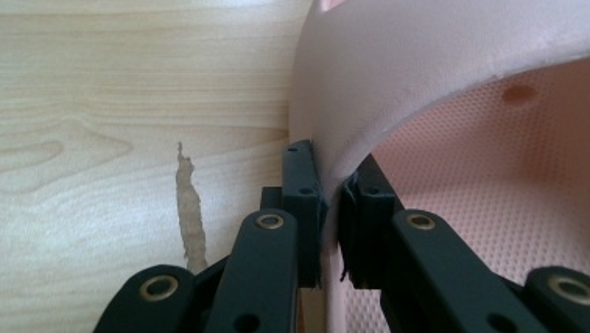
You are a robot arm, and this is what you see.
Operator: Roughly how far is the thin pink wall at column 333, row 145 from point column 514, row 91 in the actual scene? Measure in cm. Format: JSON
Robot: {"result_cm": 15.4}
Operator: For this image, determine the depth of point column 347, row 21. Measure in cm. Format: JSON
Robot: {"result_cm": 9.7}
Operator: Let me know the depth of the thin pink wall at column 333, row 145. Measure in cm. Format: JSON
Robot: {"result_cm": 8.9}
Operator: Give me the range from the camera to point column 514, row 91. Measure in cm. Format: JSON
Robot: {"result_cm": 18.9}
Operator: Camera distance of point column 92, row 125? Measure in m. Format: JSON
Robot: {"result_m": 0.138}
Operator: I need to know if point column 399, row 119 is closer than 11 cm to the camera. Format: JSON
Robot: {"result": true}
